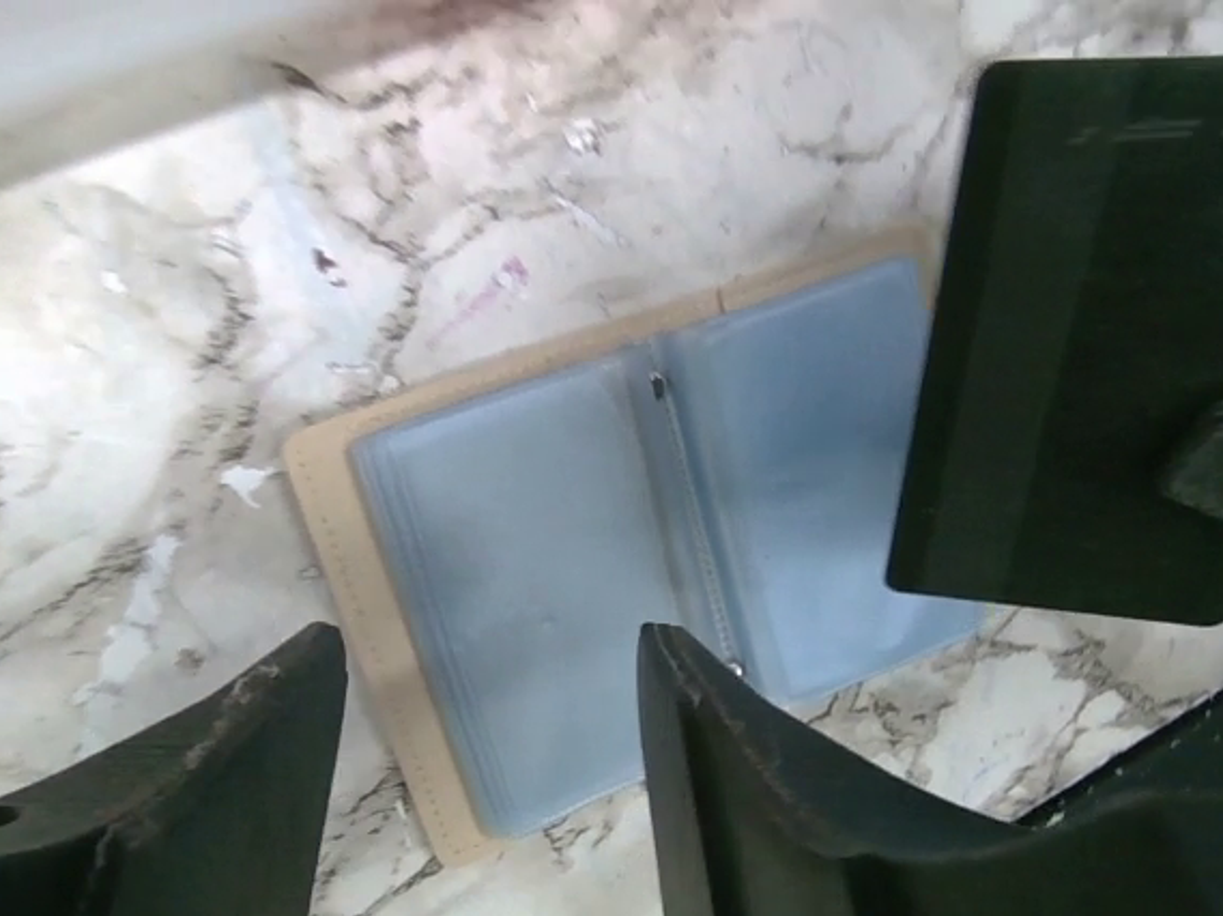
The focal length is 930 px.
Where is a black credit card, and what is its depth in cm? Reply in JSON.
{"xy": [1191, 192], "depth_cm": 11.8}
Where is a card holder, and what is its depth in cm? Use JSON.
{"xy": [635, 482], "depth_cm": 20.9}
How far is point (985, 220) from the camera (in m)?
0.13
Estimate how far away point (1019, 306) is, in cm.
13.0
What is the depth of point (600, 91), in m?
0.20
